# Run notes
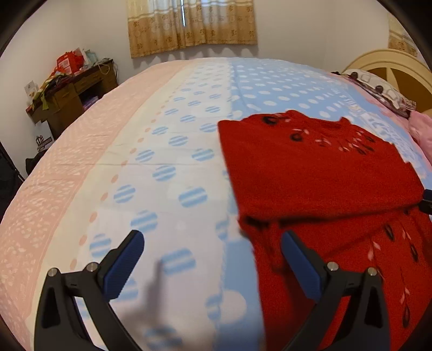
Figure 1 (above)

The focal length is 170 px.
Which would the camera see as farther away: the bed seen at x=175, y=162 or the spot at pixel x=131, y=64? the spot at pixel x=131, y=64
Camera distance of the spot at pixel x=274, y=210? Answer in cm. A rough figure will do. 13 cm
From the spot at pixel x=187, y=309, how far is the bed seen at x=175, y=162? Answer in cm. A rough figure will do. 17 cm
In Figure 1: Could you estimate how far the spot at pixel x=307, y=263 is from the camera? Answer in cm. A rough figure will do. 7 cm
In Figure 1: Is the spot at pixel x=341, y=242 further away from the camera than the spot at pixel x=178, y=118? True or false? false
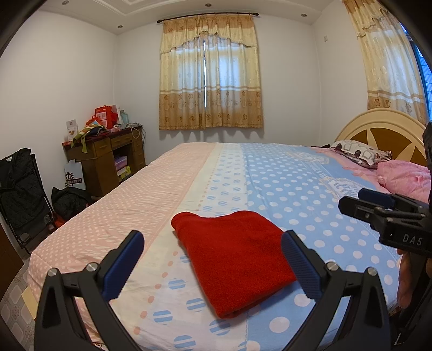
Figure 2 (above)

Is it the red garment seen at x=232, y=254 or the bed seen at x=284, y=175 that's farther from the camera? the bed
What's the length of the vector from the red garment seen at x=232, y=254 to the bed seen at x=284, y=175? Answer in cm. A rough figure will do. 59 cm
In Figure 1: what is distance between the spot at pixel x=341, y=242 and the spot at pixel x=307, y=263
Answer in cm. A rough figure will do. 9 cm
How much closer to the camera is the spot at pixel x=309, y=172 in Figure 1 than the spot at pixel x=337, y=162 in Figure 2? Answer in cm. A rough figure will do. 77 cm
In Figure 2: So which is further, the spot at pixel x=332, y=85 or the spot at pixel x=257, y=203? the spot at pixel x=332, y=85
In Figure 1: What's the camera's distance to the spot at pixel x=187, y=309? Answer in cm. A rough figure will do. 10 cm
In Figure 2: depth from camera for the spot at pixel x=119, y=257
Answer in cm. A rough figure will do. 7 cm
